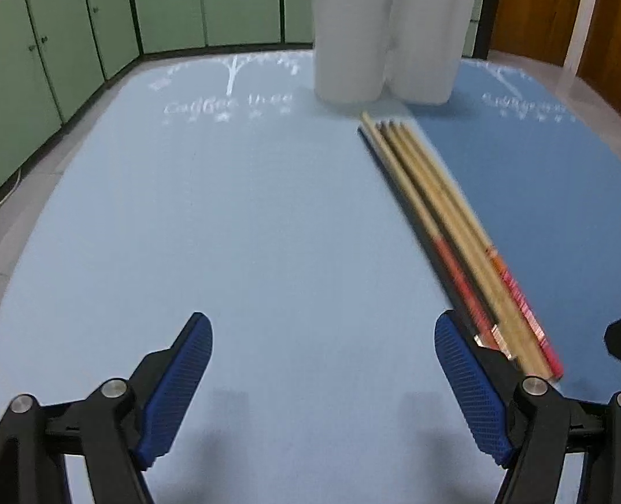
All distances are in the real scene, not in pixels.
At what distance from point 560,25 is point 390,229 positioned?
2.905 metres

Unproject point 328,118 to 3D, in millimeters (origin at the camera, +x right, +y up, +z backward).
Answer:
(16, 117, -296)

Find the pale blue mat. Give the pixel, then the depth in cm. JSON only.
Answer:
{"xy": [208, 232], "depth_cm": 21.0}

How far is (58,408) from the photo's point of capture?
6.6 cm

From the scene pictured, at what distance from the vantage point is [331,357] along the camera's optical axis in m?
0.160

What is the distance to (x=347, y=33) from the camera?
0.847 feet

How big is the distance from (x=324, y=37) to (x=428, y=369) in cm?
26.9

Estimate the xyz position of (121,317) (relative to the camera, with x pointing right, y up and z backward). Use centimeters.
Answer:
(-10.2, -3.7, -17.1)

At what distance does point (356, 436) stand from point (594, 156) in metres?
0.354

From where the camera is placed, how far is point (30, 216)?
3.126 ft

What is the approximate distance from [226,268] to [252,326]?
0.040 metres

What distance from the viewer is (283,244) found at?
0.669ft

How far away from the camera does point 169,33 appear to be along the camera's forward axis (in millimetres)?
1717

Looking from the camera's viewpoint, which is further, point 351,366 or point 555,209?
point 555,209

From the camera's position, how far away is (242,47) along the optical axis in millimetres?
1794

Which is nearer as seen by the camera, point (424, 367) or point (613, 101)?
point (424, 367)

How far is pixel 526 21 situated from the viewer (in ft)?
5.921

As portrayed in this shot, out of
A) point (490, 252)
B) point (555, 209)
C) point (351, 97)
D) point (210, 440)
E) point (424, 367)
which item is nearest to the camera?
point (210, 440)
